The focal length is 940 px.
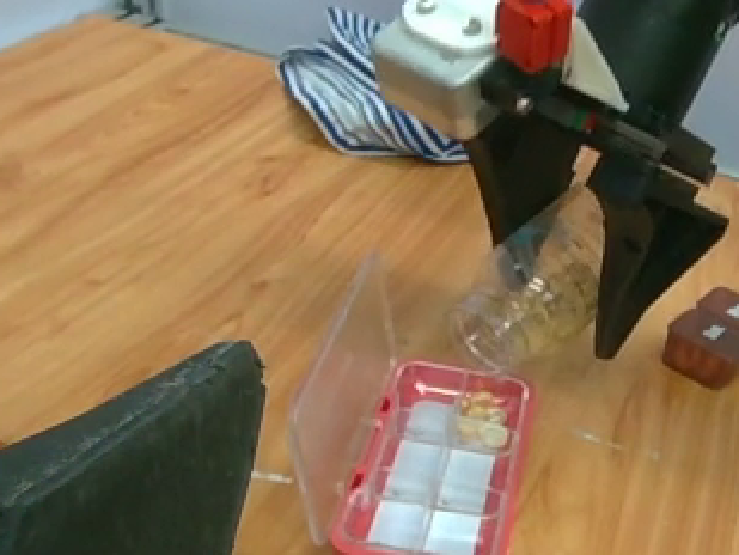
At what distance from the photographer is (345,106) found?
2.095 ft

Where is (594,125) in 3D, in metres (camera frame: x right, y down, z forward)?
(0.077, -0.052, 0.314)

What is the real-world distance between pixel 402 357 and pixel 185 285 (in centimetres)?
12.6

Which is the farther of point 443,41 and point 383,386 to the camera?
point 383,386

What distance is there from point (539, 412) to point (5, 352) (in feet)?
0.816

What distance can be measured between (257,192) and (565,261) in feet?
0.869

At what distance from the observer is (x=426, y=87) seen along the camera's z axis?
0.286 meters

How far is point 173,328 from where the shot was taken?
0.477 metres

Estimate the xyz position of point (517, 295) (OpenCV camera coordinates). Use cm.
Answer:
(5.9, 0.7, 37.0)

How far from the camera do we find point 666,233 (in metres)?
0.358

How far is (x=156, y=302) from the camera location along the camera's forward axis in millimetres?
496

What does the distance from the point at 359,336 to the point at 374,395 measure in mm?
34

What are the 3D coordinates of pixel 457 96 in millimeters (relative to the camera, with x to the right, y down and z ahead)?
(27, -54, 279)

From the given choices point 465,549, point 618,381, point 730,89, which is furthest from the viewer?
point 730,89

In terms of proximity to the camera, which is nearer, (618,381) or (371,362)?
(371,362)

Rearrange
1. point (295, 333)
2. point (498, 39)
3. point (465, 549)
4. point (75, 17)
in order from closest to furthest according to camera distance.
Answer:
point (498, 39) < point (465, 549) < point (295, 333) < point (75, 17)

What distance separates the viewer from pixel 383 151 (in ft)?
2.069

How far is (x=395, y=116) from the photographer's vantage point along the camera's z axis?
613mm

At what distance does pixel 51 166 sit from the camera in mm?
607

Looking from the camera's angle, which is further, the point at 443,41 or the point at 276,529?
the point at 276,529

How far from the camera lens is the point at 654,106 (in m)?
0.335

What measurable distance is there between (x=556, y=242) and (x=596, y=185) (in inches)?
2.77

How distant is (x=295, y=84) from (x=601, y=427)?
1.259 ft
